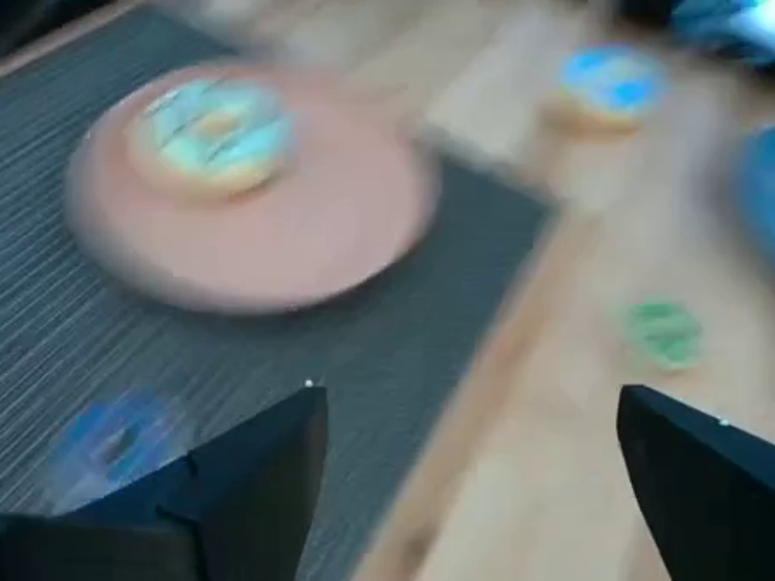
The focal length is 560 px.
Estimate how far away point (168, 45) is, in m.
0.41
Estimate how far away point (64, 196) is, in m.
0.32
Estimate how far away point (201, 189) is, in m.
0.32
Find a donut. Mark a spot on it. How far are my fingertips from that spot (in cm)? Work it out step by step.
Where the fingertips would meet: pixel (478, 414), depth ≈ 11.0 cm
Donut: pixel (211, 128), depth ≈ 32.7 cm
Ahead = object depth - fingertip depth = 32.7 - 11.0 = 21.7 cm
Right of the fingertips ≈ -13.6 cm
Down from the fingertips ≈ -12.9 cm
Straight-line distance = sqrt(ahead^2 + right^2 + down^2) = sqrt(21.7^2 + (-13.6)^2 + (-12.9)^2) = 28.7 cm
